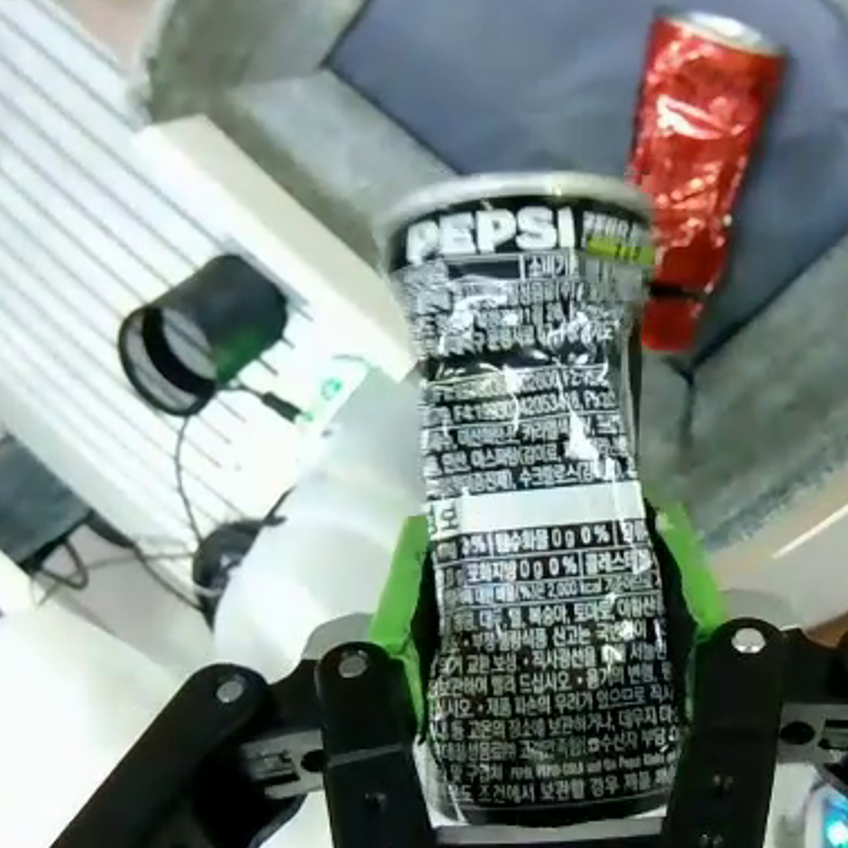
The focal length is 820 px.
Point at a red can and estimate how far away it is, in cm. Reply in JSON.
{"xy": [712, 72], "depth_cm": 28.8}
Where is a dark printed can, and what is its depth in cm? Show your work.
Location: (519, 270)
Edge pixels: (429, 505), (640, 493)
Size in pixels = √((640 − 429)² + (505 − 493)²) = 211 px
Real size ≈ 3.3 cm
Depth = focal length × real size ÷ size in pixels = 820 × 3.3 ÷ 211 = 12.8 cm
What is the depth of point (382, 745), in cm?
9.0
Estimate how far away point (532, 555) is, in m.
0.125
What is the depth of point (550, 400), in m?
0.130
